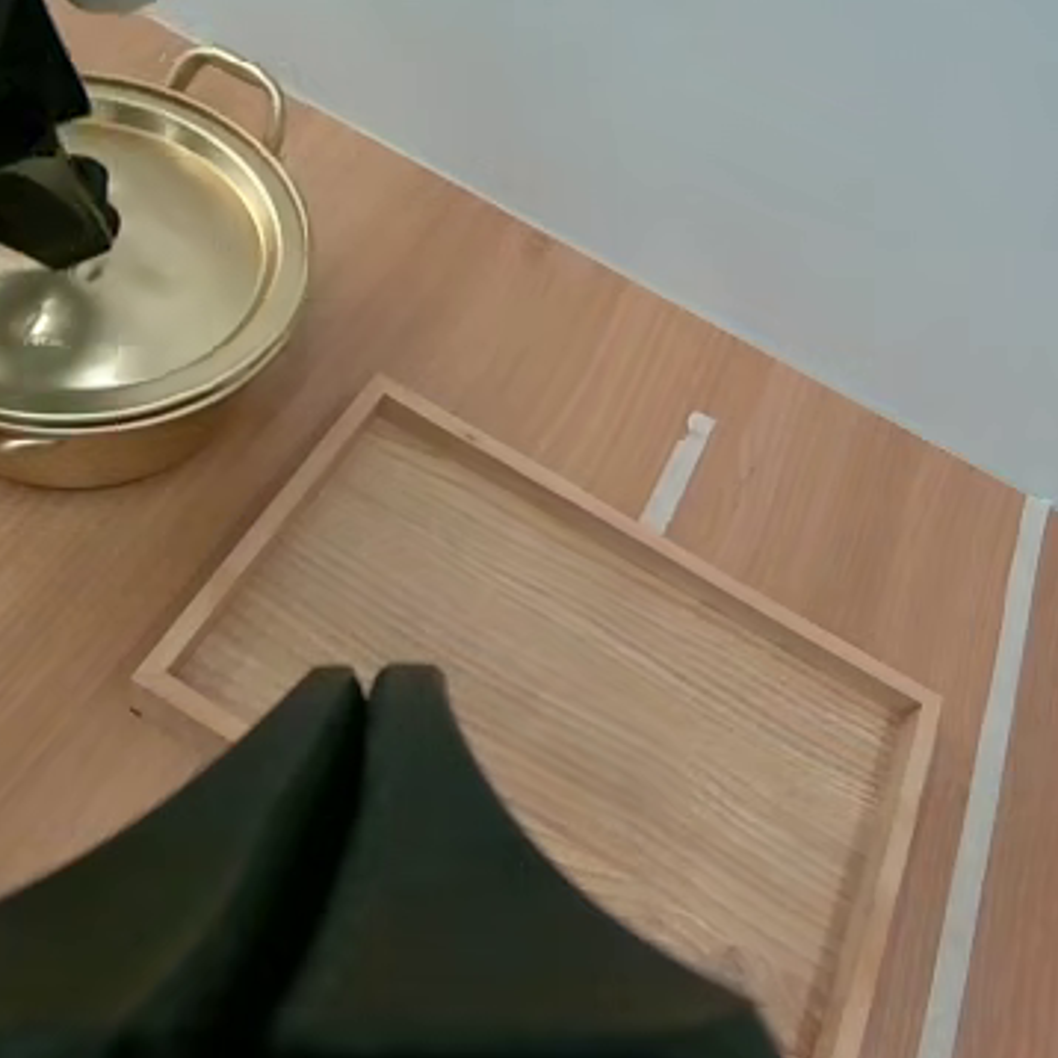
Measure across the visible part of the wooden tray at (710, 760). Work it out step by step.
True size ≈ 25.9 cm
Edge pixels: (246, 535), (892, 904)
Size in pixels = √((892 − 246)² + (904 − 535)²) = 744 px
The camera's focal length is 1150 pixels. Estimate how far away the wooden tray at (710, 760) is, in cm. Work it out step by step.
Depth = focal length × true size ÷ size in pixels = 1150 × 25.9 ÷ 744 = 40.0 cm
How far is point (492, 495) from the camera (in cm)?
46.5
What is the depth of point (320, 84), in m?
0.578
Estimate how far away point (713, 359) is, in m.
0.554
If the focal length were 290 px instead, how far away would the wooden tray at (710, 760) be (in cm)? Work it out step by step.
Depth = focal length × true size ÷ size in pixels = 290 × 25.9 ÷ 744 = 10.1 cm
